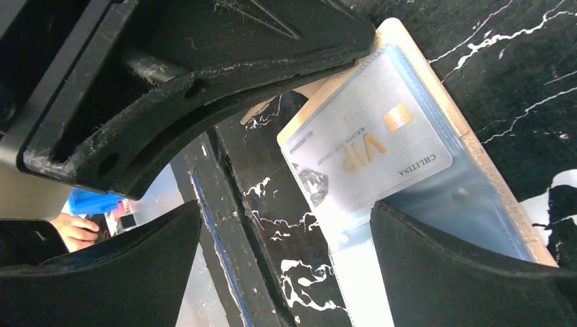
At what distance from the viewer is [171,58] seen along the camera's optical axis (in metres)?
0.094

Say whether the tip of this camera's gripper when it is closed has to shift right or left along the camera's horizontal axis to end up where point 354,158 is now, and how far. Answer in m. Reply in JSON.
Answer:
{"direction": "right", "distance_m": 0.035}

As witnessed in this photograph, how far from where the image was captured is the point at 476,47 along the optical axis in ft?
0.345

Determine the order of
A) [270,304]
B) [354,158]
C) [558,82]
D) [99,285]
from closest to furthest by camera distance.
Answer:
[99,285], [558,82], [354,158], [270,304]

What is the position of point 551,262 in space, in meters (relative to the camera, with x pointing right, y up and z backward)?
(0.091, -0.033, -0.101)

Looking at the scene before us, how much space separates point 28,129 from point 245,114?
6.53 inches

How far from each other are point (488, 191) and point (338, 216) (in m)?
0.077

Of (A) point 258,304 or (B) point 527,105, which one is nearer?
(B) point 527,105

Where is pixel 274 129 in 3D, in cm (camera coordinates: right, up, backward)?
(-1.0, 2.5, -20.5)

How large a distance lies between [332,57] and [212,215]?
0.254m

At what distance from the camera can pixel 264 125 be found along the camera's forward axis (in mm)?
213

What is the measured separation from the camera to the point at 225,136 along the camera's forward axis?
0.261 meters

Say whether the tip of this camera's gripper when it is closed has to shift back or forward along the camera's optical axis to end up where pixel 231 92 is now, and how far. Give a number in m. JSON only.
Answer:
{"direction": "back", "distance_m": 0.047}

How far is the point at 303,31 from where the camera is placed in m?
0.109

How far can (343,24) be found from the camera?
0.115 m

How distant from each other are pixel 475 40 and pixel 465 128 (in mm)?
32

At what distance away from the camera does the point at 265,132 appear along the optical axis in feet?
0.703

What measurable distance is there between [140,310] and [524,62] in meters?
0.145

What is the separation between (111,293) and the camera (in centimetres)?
7.4

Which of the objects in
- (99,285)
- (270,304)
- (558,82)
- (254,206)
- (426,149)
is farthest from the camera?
(270,304)

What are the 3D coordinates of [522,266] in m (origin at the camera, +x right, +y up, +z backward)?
(0.053, -0.023, -0.066)

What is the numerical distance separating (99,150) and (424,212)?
125 millimetres

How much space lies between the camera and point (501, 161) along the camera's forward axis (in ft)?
0.351

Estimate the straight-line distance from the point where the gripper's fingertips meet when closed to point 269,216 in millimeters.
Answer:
91

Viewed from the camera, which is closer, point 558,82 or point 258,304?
point 558,82

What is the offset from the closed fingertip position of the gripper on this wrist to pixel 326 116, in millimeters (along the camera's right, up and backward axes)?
(22, 46, -8)

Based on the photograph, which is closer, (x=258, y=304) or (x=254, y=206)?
(x=254, y=206)
